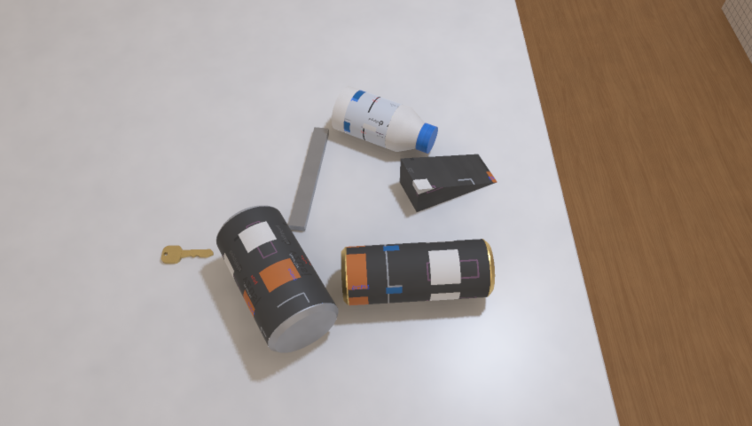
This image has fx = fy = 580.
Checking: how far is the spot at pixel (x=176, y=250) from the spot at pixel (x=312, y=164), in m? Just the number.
0.16

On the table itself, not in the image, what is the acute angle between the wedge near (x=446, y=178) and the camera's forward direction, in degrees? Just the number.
68

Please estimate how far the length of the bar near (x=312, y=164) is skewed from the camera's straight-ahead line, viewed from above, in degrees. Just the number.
9

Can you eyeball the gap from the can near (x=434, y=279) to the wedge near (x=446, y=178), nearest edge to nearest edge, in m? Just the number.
0.06

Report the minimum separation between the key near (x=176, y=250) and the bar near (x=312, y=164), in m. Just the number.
0.08

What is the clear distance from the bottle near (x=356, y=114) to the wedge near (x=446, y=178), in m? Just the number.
0.01

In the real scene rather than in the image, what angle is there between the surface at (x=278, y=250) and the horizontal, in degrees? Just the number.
19

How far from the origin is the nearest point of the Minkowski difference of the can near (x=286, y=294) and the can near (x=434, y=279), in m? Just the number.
0.01

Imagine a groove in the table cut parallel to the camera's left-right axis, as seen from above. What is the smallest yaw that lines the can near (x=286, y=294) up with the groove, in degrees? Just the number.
59

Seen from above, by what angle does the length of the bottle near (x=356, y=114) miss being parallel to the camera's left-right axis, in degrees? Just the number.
26

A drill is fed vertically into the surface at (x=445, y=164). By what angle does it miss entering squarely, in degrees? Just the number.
23

